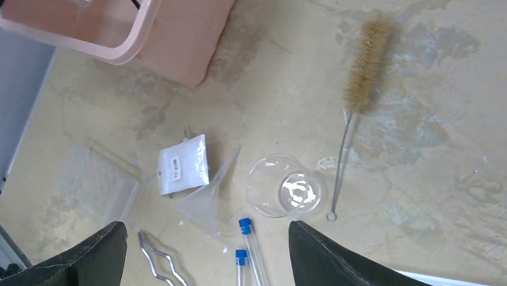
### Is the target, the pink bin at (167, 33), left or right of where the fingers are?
left

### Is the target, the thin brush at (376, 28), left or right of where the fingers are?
right

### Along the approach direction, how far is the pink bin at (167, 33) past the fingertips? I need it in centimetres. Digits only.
26

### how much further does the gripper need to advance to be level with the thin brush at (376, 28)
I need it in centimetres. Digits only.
24

